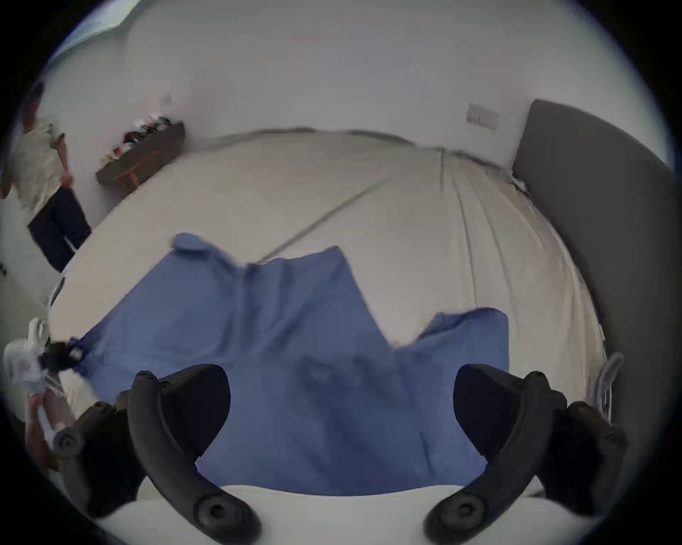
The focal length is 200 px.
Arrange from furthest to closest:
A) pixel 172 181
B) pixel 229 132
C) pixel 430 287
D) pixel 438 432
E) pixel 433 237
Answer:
pixel 229 132, pixel 172 181, pixel 433 237, pixel 430 287, pixel 438 432

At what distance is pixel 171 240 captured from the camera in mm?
367

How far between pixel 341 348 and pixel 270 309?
0.112 m

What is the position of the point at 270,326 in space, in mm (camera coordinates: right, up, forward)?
(-94, -71, 255)

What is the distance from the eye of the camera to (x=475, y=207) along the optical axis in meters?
0.481

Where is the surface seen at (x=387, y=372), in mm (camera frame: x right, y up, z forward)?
(56, -119, 220)

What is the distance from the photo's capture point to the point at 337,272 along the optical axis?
0.316 meters

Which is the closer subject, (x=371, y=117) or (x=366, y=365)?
(x=366, y=365)

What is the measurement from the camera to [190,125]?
3.183 feet

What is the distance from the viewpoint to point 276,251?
0.344 m

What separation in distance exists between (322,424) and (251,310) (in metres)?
0.178

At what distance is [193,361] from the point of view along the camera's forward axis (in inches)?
8.29

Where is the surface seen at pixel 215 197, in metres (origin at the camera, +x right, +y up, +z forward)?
(-0.360, 0.217, 0.480)

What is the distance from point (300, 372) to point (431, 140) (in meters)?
1.154

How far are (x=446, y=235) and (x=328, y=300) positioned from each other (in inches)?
11.40

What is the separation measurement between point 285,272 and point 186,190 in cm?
58.1

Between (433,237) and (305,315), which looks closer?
(305,315)

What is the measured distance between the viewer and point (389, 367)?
224 millimetres

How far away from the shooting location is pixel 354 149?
741 mm

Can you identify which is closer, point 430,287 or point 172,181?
point 430,287

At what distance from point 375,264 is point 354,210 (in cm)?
15.8

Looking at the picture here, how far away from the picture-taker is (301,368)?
0.222 meters

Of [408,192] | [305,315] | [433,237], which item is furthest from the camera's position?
[408,192]
